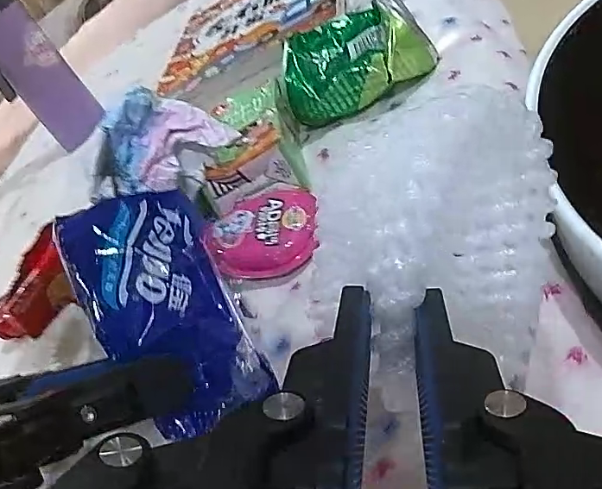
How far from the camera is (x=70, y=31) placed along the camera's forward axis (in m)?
2.102

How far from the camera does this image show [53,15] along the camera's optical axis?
2225mm

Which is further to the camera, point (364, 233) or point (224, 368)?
point (224, 368)

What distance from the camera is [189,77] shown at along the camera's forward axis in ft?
1.239

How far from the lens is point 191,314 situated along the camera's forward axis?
0.181m

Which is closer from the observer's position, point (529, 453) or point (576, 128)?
point (529, 453)

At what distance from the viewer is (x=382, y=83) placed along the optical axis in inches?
10.21

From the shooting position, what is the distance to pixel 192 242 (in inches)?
7.54

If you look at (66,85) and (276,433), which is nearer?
(276,433)

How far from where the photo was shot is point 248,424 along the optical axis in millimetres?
79

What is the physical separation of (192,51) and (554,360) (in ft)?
1.231

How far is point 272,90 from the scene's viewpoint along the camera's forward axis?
284 millimetres

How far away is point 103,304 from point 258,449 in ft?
0.392

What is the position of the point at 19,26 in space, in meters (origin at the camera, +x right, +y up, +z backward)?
(-0.287, 0.199, -0.440)

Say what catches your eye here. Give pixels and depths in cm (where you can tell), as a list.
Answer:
- white foam fruit net (444, 194)
- purple box (29, 65): 45.7 cm
- pink lid (267, 234): 23.2 cm

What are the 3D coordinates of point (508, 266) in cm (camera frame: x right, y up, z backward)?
(4.8, -0.6, -11.9)

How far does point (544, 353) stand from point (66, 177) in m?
0.459

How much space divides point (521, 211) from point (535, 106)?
0.064 m
